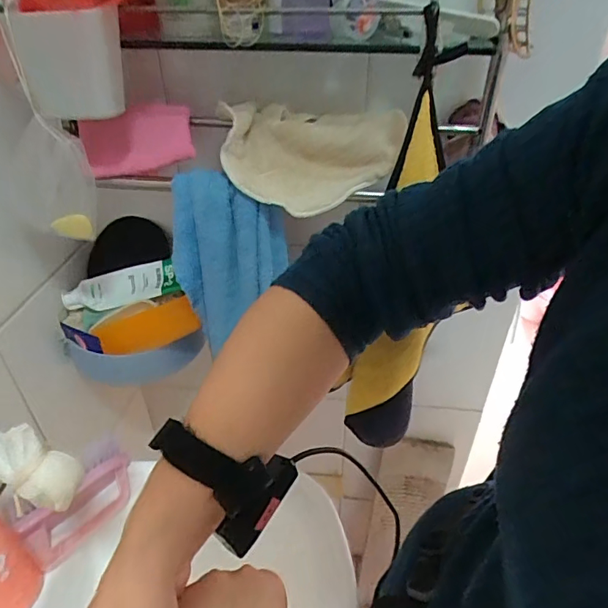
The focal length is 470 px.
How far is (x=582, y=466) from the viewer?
0.229 metres

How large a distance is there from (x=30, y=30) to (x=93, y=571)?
559 millimetres

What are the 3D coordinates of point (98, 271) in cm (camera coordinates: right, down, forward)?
(-30.8, -4.8, 70.4)

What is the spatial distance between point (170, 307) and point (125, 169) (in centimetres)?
19.7

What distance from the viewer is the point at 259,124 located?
1.666ft

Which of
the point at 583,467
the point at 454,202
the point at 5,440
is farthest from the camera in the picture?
the point at 5,440

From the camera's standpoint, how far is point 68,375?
707mm

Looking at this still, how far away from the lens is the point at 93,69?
462 mm

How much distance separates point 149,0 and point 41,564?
22.32 inches

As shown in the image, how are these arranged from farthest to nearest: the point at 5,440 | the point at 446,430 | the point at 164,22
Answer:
1. the point at 446,430
2. the point at 164,22
3. the point at 5,440

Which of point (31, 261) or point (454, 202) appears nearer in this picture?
point (454, 202)

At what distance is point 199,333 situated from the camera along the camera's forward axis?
2.136ft

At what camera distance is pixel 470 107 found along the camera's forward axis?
0.553m

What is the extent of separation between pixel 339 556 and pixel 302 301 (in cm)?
31.5

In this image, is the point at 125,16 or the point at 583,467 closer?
the point at 583,467

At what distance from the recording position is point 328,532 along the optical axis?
1.599 feet

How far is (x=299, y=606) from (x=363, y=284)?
1.131ft

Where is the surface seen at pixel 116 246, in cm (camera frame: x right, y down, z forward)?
(-27.9, -8.5, 70.1)

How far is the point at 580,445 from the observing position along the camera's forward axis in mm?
234

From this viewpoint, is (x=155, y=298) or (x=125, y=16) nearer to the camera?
(x=125, y=16)

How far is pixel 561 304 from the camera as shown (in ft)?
0.798

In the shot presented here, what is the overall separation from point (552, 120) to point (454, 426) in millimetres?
746

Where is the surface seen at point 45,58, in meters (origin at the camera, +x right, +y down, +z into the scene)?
(-0.251, -0.238, 0.457)
